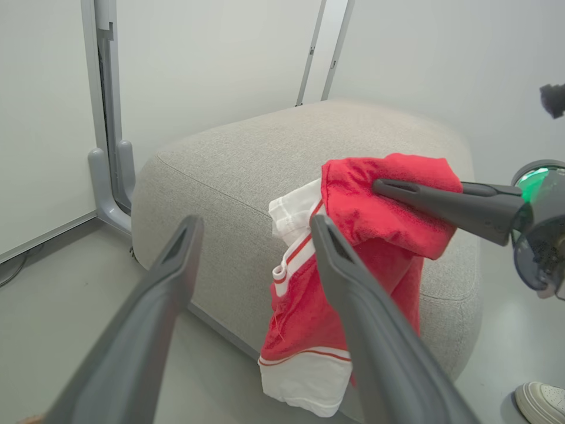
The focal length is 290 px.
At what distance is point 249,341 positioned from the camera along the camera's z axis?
17.86 inches

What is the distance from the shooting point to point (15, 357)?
46.1cm

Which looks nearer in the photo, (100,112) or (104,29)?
(104,29)

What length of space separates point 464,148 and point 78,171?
1035 mm

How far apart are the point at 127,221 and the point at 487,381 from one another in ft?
2.94

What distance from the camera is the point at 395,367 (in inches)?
2.21

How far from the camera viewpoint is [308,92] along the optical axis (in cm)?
155.4

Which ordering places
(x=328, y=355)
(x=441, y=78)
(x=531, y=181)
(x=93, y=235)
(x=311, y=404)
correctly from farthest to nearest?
(x=441, y=78) → (x=93, y=235) → (x=311, y=404) → (x=328, y=355) → (x=531, y=181)

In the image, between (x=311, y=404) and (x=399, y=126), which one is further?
(x=399, y=126)

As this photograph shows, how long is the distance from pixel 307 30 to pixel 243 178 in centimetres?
117.1

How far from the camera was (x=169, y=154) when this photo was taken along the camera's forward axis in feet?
1.54

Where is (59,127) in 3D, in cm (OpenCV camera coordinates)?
(-44.8, -16.9, 53.4)

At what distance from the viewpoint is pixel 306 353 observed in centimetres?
25.6

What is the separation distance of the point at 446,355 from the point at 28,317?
706 mm

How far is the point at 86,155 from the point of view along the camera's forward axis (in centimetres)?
61.1

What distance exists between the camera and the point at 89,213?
2.244ft

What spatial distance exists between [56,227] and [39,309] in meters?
0.18

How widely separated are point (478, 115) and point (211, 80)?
3.400ft

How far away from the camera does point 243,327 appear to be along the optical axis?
446mm

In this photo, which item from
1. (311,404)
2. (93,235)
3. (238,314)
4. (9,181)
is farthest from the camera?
(93,235)

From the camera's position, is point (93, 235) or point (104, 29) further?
point (93, 235)

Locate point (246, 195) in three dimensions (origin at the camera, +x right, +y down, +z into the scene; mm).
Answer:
(-51, -24, 399)

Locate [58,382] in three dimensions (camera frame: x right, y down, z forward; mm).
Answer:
(-373, 285, 448)
